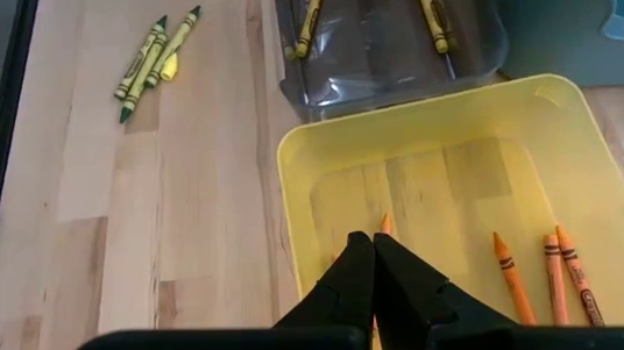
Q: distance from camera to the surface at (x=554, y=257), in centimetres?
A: 23.7
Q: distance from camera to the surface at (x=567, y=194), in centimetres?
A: 25.1
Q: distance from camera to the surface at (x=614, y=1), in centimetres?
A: 18.2
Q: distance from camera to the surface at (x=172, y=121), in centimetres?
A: 33.0
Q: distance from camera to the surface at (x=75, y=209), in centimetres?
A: 31.4
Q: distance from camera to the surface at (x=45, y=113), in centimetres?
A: 35.4
